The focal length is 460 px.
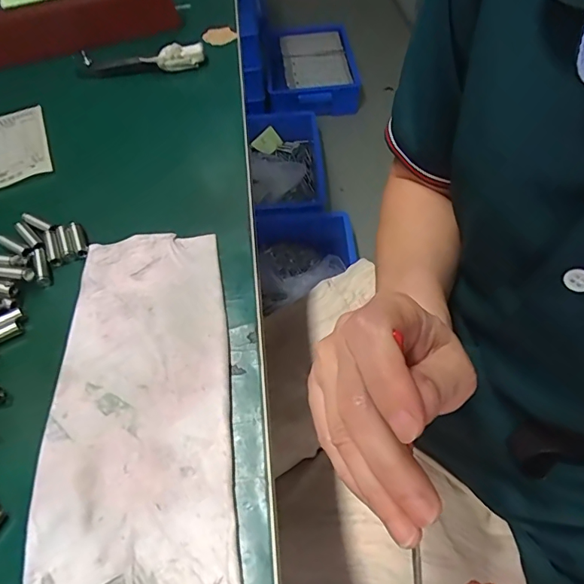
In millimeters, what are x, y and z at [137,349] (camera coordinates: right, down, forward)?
(-80, 30, 236)

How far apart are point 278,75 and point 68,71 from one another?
124.2 centimetres

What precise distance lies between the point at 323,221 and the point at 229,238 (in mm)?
994

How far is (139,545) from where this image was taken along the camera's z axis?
18.7 centimetres

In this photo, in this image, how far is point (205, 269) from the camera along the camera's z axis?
0.858 ft

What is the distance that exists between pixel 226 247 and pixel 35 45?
0.908ft

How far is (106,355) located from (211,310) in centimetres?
5.8

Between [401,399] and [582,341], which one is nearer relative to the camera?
[401,399]

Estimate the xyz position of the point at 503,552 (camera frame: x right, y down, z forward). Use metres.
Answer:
(0.143, 0.176, 0.310)

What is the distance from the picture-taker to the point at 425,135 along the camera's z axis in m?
0.305

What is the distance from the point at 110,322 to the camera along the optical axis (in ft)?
0.805

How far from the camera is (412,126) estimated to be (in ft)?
1.056

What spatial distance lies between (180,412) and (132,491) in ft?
0.126

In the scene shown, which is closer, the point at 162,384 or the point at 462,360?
the point at 462,360

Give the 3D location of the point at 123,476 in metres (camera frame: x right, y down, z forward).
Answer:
(-0.074, 0.081, 0.202)

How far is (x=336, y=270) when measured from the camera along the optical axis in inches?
43.89

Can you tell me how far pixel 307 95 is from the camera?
1451 millimetres

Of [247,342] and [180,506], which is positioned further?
[247,342]

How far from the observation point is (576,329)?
0.194 metres

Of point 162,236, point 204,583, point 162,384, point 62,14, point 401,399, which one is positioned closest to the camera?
point 401,399

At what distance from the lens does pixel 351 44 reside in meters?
1.590

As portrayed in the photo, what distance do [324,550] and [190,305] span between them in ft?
0.728

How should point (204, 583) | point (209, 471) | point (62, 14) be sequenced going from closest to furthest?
point (204, 583)
point (209, 471)
point (62, 14)
